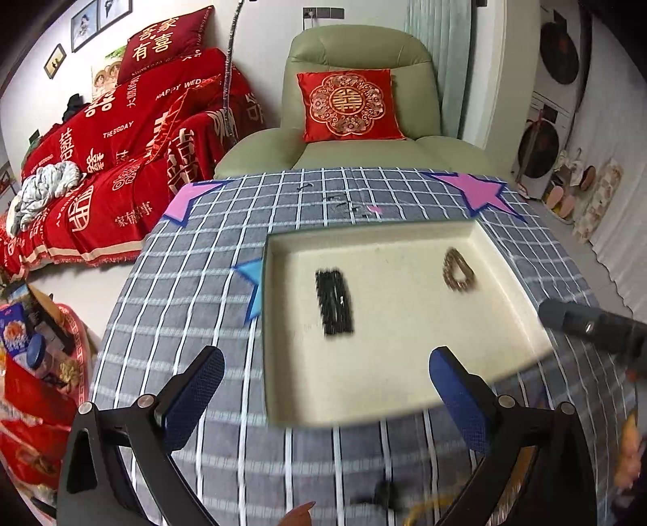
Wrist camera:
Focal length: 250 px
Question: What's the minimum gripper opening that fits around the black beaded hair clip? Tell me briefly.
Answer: About 3.4 cm across.

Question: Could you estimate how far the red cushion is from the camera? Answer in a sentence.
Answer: It's 81.8 cm away.

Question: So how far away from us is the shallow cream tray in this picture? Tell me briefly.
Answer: Approximately 19.6 cm.

